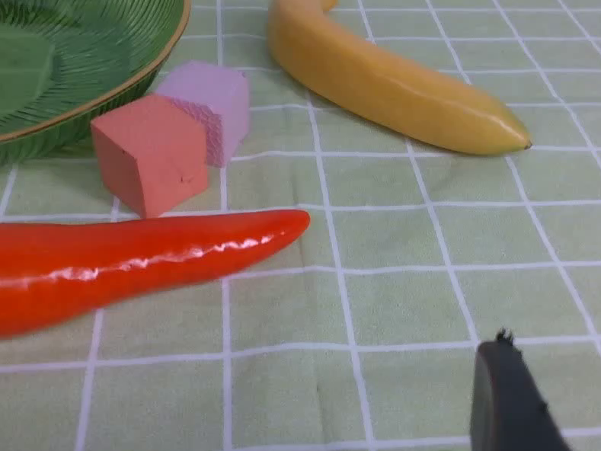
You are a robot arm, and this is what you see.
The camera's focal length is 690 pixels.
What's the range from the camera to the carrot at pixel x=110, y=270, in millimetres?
251 mm

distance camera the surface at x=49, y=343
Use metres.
0.254 m

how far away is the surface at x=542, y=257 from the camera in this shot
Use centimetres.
29.0 cm

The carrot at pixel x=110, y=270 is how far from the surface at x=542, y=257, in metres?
0.175 m

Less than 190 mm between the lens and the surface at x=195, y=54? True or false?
false

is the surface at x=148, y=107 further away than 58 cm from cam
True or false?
false

